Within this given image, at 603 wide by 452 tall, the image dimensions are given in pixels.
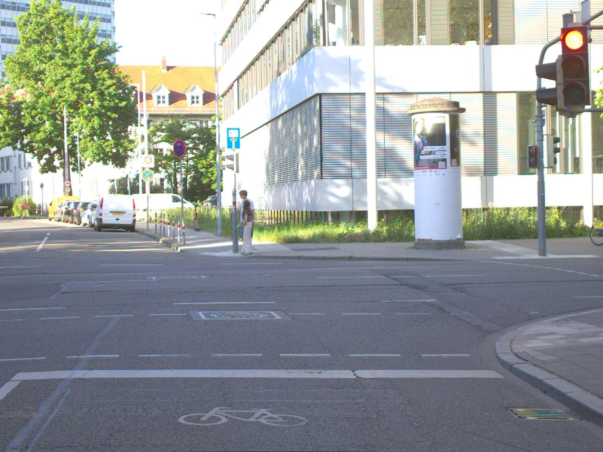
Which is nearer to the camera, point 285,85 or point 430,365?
point 430,365

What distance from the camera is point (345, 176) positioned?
47097mm

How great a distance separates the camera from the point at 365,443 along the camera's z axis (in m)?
8.52

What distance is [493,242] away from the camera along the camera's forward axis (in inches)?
1522

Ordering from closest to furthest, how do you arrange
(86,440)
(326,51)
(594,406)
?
(86,440)
(594,406)
(326,51)

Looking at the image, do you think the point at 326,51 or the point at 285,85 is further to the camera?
the point at 285,85

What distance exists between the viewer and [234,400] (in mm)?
10046

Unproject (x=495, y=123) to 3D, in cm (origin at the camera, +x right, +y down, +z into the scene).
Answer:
(718, -375, 4782)

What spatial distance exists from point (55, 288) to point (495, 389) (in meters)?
12.8

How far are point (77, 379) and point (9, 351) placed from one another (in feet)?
8.23

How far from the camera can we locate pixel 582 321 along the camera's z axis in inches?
629

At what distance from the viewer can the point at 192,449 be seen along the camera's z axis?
812cm

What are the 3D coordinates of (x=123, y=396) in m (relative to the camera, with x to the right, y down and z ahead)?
(-1.41, 1.34, 10.22)

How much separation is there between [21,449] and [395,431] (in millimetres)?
2508

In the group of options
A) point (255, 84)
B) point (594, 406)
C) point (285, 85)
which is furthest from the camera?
point (255, 84)

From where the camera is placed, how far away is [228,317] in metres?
16.7

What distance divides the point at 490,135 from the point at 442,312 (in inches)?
1222

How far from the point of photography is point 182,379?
441 inches

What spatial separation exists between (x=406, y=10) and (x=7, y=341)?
39.8 m

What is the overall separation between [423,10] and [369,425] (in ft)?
146

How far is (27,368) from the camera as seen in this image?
12013mm

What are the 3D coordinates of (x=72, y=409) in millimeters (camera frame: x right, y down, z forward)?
(-1695, 1350, 9554)
